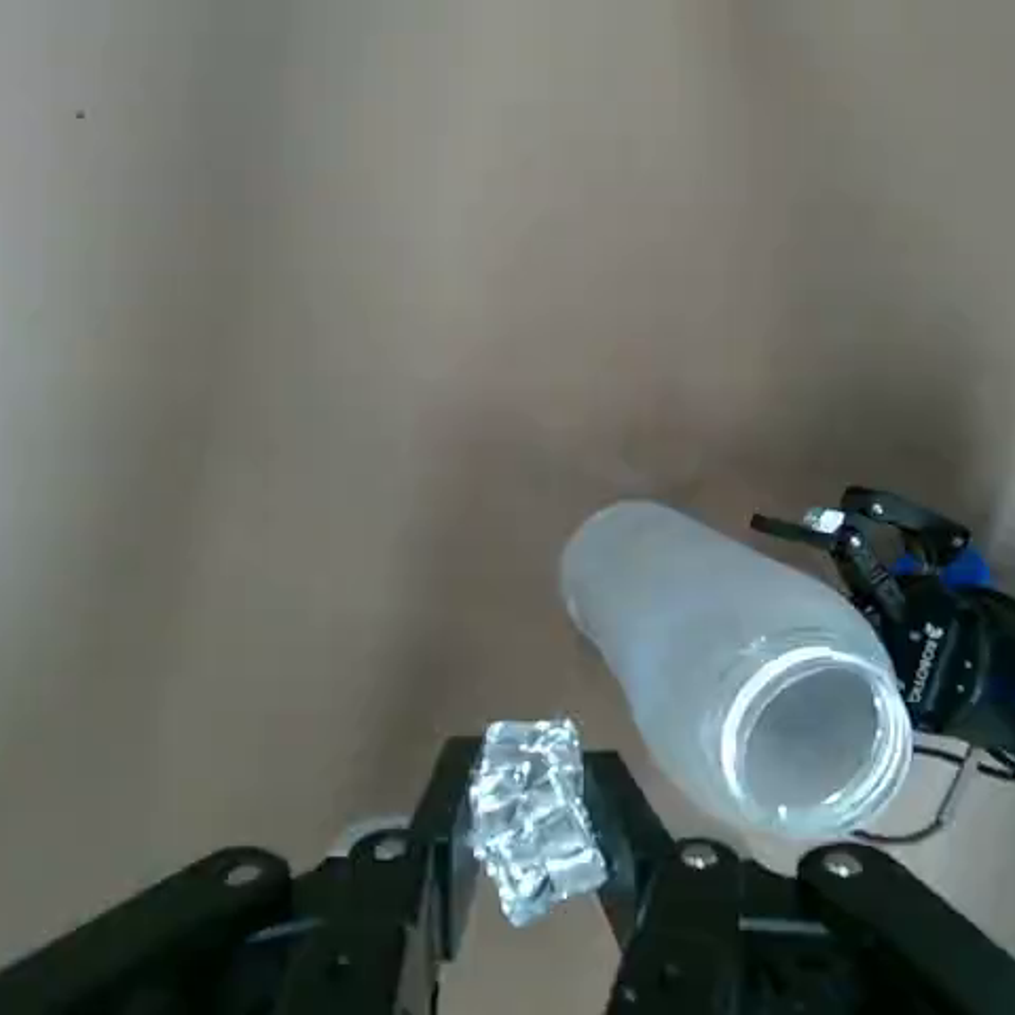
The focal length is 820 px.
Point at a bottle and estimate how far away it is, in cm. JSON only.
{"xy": [755, 675], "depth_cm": 24.5}
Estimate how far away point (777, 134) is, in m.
0.453
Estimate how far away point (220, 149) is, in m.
0.405
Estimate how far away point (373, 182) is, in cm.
42.0
